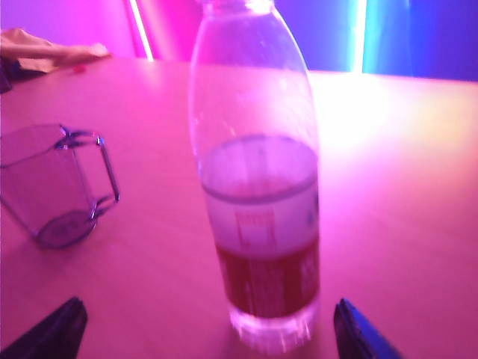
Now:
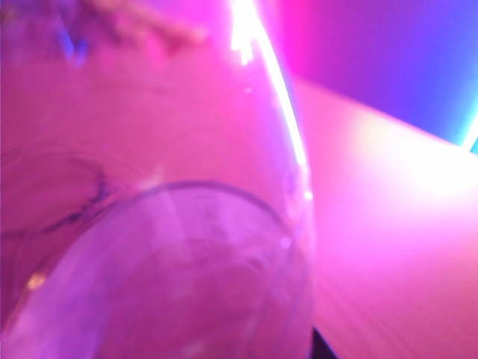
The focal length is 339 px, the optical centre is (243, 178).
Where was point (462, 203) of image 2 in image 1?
[320, 103]
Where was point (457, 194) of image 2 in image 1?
[316, 99]
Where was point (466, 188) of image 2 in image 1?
[322, 94]
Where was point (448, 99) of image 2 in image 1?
[329, 57]
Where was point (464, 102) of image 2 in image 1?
[341, 55]
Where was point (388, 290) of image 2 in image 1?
hidden
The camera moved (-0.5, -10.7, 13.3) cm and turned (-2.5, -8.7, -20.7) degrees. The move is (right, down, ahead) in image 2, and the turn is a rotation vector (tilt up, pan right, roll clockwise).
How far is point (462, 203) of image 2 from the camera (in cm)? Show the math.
Same point in image 1: (320, 103)
Lens distortion: small
Corrected for the turn = (320, 103) rotated by (2.5, 8.7, 20.7) degrees = (403, 127)
Disparity in y = 127 - 203 = -76 px
Pixels from centre = 127 - 178 = -51 px
Depth = (focal length · move down - pixels from centre · move ahead) / disparity = (339 · (-10.7) - (-51) · 13.3) / (-76) = (-3627.3 - (-678.3)) / (-76) = -2949 / (-76) = 38.8 cm
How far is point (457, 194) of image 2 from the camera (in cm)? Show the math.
Same point in image 1: (316, 99)
Lens distortion: small
Corrected for the turn = (316, 99) rotated by (2.5, 8.7, 20.7) degrees = (400, 122)
Disparity in y = 122 - 194 = -72 px
Pixels from centre = 122 - 178 = -56 px
Depth = (focal length · move down - pixels from centre · move ahead) / disparity = (339 · (-10.7) - (-56) · 13.3) / (-72) = (-3627.3 - (-744.8)) / (-72) = -2882.5 / (-72) = 40.0 cm
